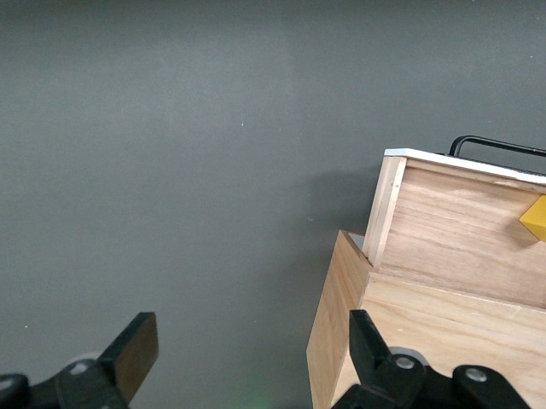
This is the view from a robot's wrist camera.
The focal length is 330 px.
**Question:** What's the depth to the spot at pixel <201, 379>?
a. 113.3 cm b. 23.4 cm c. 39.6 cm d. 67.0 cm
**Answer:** d

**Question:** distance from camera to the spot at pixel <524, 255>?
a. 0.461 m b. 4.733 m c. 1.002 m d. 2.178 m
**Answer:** a

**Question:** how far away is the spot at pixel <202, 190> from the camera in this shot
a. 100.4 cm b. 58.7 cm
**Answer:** b

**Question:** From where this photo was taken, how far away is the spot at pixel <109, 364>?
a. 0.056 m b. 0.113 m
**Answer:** b

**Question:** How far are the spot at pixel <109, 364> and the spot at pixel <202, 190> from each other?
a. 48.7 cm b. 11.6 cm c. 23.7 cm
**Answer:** a

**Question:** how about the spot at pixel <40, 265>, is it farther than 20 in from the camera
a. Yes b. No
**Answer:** a

